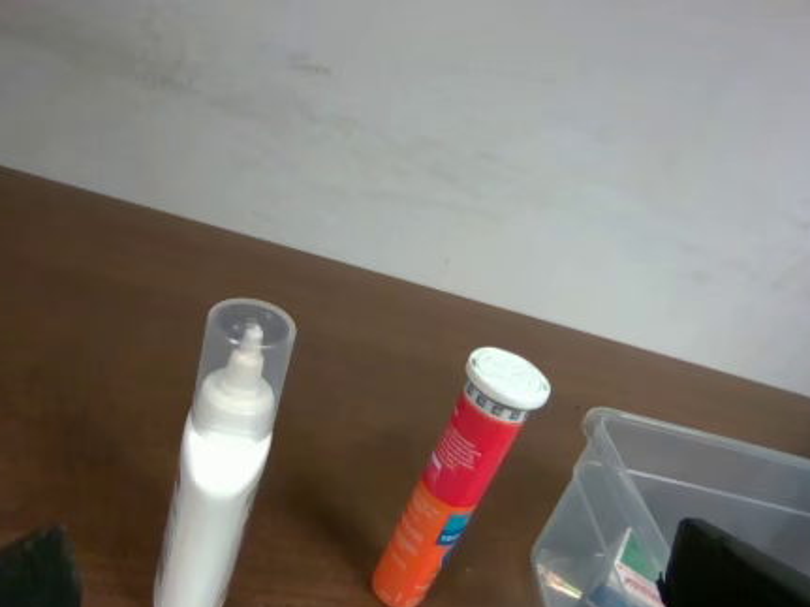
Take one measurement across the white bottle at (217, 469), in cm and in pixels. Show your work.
True size ≈ 2.6 cm
Endpoints: (181, 461), (258, 478)
Apparent size = √((258 - 181)² + (478 - 461)²) = 79 px
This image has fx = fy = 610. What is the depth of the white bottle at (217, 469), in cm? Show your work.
Depth = focal length · true size / apparent size = 610 · 2.6 / 79 = 20.1 cm
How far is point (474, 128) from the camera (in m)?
0.57
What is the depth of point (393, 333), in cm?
53.2
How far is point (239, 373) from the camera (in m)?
0.20
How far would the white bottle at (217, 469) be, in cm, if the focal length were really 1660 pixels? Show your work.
Depth = focal length · true size / apparent size = 1660 · 2.6 / 79 = 54.6 cm
